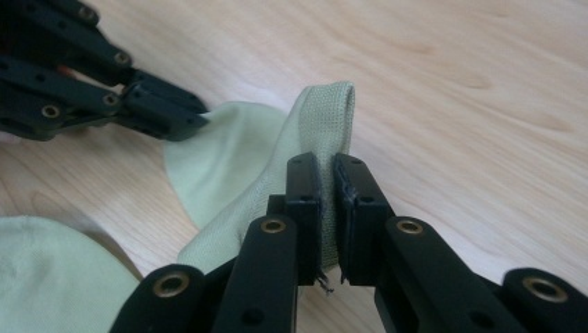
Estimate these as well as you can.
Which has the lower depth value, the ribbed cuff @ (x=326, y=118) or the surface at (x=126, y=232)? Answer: The ribbed cuff @ (x=326, y=118).
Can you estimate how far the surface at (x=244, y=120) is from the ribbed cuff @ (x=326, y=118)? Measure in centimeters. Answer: 8.0cm.
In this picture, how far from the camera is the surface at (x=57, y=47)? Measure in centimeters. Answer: 13.6cm.
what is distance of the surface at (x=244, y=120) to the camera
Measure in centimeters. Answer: 18.1cm.
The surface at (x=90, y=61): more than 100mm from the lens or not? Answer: Yes.
